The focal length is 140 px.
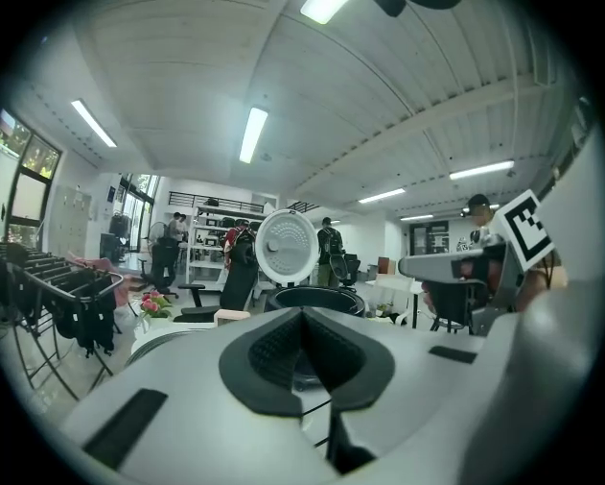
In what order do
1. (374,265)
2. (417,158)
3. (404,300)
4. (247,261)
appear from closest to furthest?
(247,261), (404,300), (417,158), (374,265)

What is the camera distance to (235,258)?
1208 millimetres

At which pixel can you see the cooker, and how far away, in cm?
[312, 298], 48.7 cm

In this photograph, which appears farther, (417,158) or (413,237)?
(413,237)

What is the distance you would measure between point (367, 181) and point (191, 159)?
4131 mm

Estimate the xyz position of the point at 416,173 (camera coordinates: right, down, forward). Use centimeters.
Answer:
(254.5, -152.4, 253.5)

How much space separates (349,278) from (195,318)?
3518 mm

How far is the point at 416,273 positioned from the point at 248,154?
2.50 meters

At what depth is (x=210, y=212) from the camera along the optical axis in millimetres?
2919

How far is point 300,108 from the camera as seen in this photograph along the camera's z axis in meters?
1.44

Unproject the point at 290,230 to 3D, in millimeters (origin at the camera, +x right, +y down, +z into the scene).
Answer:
(-46, -46, 530)

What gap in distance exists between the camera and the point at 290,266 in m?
0.52

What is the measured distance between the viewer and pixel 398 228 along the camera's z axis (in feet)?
17.19

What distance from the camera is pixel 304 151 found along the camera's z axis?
2.38 metres

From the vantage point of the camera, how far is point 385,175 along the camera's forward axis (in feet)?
9.44

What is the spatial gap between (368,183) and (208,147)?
370.3cm

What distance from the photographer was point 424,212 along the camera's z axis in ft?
14.35

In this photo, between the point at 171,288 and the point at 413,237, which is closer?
the point at 171,288
